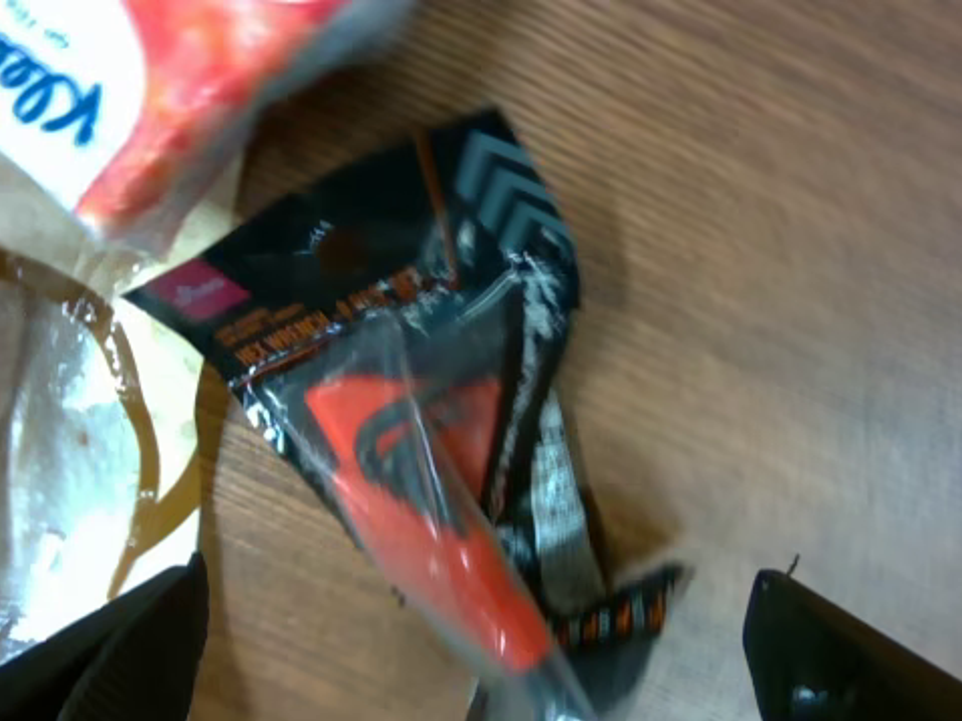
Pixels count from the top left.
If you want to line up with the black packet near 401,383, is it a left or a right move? left
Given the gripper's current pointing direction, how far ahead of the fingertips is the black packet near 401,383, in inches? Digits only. 1.1
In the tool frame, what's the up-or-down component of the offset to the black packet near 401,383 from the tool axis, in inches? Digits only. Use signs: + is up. 0.8
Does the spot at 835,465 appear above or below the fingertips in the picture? above
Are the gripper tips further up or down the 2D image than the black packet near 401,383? down
